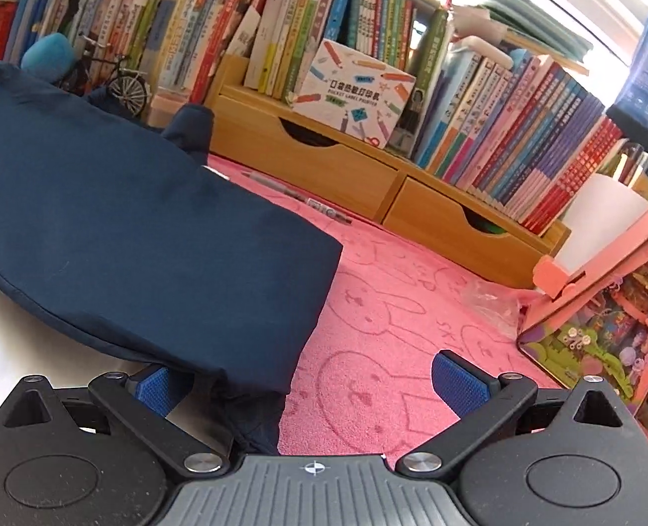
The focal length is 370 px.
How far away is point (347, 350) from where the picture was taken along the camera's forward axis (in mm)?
235

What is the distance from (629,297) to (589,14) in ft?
1.67

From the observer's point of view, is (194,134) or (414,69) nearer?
(194,134)

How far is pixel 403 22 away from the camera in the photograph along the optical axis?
0.40 m

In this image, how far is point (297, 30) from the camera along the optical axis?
41.3cm

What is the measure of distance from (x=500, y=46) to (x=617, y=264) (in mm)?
303

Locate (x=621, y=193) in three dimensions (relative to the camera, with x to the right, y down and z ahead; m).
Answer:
(0.375, -0.088, 0.358)

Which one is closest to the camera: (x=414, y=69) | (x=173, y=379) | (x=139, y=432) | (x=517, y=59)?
(x=139, y=432)

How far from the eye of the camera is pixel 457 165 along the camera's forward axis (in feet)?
1.41

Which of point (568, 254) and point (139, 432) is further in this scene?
point (568, 254)

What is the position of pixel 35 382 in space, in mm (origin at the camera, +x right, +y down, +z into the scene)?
(-73, 30, 71)

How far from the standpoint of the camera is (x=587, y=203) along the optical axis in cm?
41.3

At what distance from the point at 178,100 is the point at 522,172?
44.7 centimetres

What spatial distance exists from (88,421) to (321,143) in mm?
389

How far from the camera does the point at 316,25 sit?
1.339 ft

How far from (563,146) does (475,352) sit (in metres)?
0.33

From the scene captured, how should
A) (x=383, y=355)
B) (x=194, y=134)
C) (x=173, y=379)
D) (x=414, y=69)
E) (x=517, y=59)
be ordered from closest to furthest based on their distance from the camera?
(x=173, y=379), (x=383, y=355), (x=194, y=134), (x=517, y=59), (x=414, y=69)

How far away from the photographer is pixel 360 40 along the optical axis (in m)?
0.42

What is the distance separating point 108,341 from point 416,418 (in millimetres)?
175

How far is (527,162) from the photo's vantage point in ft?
1.43

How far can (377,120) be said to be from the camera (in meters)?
0.40

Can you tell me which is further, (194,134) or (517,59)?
(517,59)

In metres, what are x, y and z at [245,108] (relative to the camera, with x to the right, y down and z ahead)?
(-0.089, -0.176, 0.396)
